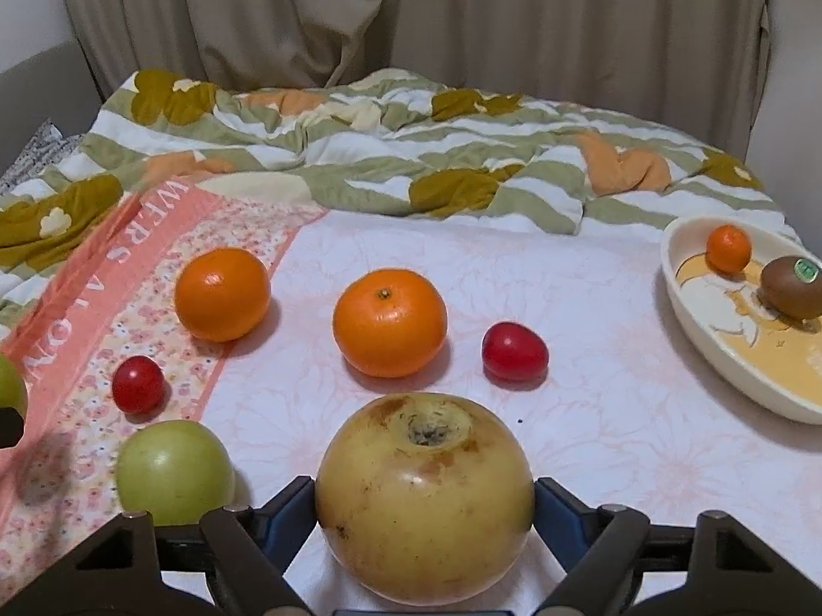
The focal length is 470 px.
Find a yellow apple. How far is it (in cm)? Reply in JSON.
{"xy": [423, 486], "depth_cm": 11.1}
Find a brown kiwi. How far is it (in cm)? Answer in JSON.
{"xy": [795, 287], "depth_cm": 24.4}
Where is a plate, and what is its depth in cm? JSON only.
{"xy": [819, 371], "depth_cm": 23.5}
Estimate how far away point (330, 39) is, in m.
1.025
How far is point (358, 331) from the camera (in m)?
0.221
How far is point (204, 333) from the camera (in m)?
0.244
